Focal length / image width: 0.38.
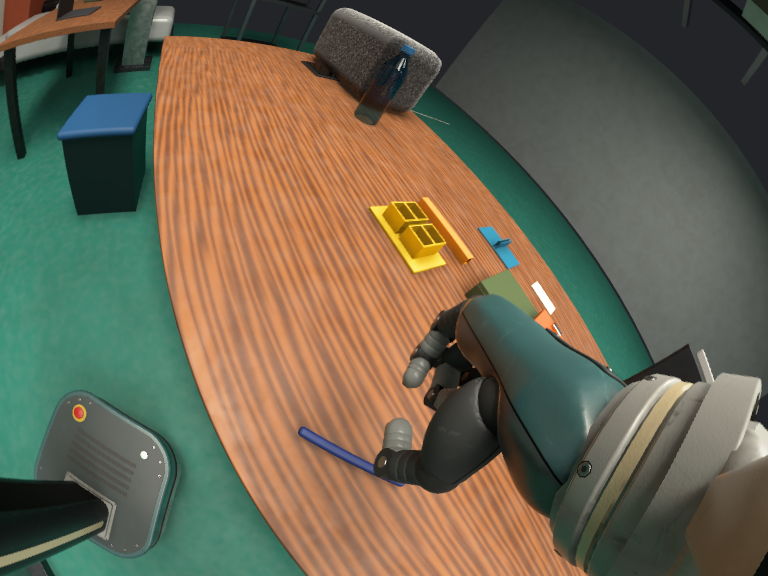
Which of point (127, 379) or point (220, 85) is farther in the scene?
point (127, 379)

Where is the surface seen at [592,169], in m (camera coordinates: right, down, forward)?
(4.830, -2.745, 5.245)

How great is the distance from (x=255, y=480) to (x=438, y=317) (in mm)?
237

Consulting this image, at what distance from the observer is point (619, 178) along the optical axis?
4.824 m

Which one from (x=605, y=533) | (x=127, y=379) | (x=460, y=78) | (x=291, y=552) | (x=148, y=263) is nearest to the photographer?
(x=605, y=533)

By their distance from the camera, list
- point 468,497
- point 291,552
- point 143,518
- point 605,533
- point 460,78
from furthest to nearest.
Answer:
point 460,78, point 143,518, point 468,497, point 291,552, point 605,533

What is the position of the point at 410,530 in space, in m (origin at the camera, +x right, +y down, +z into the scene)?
(0.031, 0.284, 0.262)

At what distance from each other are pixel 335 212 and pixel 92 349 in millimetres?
1044

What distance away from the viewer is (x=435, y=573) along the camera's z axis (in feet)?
0.770

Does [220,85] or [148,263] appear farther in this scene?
[148,263]

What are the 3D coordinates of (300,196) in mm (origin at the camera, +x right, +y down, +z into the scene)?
(-145, -159, 481)

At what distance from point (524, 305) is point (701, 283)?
293.18 inches

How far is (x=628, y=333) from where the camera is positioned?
4.260 metres

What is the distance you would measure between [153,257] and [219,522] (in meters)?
1.063

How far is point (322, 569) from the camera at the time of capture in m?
0.196

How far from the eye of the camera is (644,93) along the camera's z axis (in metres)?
3.671

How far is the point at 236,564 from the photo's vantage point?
562 millimetres

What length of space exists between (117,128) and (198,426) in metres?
1.145

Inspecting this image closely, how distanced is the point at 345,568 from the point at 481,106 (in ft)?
29.152

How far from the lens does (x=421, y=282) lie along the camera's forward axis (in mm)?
515

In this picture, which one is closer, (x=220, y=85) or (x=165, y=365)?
(x=220, y=85)

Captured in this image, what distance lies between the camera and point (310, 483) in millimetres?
251

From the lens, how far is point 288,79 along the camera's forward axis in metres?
0.775
